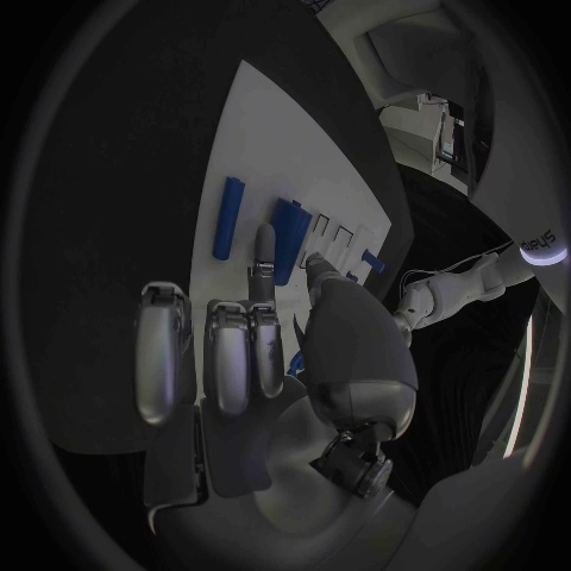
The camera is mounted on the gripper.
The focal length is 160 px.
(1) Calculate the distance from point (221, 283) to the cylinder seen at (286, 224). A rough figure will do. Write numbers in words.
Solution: seventy-five millimetres
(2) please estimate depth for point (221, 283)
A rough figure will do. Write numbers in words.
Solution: one hundred forty-eight millimetres
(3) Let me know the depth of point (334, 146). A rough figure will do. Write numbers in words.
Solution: one hundred fifty millimetres
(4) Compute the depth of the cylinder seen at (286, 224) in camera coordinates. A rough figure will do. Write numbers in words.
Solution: one hundred thirty millimetres
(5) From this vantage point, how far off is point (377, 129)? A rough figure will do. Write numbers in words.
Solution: one hundred seventy-four millimetres
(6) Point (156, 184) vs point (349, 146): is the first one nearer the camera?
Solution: yep
